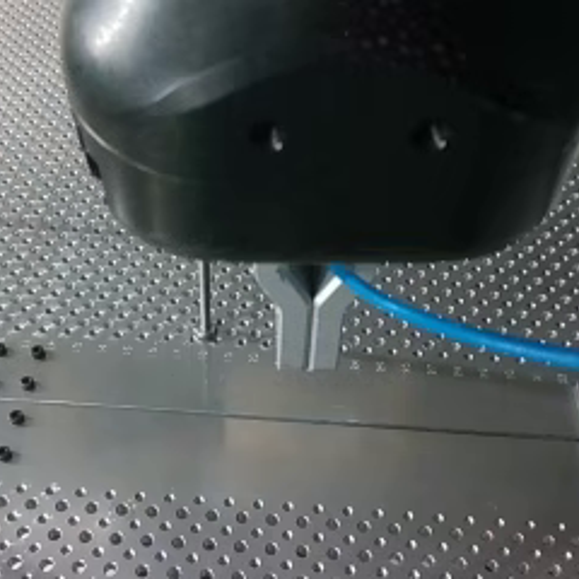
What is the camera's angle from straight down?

43 degrees

